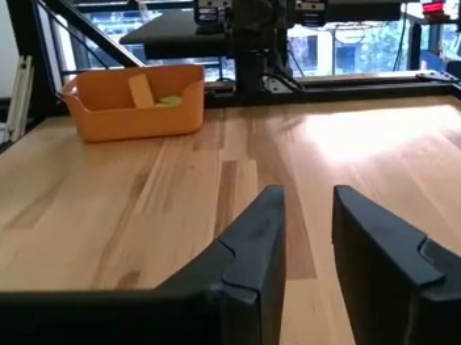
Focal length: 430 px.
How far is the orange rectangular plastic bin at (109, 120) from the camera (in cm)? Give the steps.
Real size ≈ 18.3 cm
Opposite edges: (68, 108), (202, 98)
Size in the image = √((202 − 68)² + (108 − 98)²) = 134 px
Distance = focal length × real size ÷ size in the image = 430 × 18.3 ÷ 134 = 58.7 cm
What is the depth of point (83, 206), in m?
0.455
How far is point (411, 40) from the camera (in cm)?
259.3
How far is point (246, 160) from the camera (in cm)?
54.7
